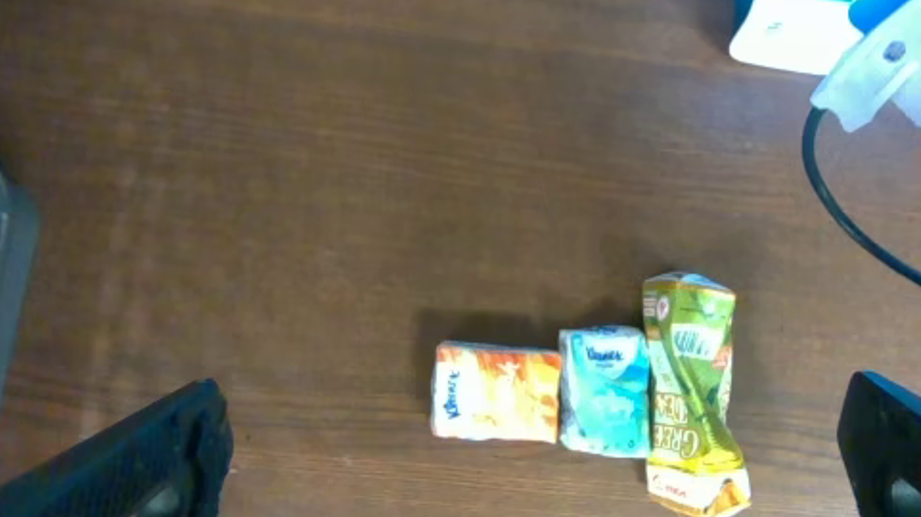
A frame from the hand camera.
Measured across, the small teal packet at (604,382) comes to 5.1 centimeters.
The distance separating the green packet at (697,468) and the small teal packet at (604,382) is roughly 6.9 centimeters.
Lengthwise, the small teal packet at (604,382) comes in at around 7.4 centimeters.
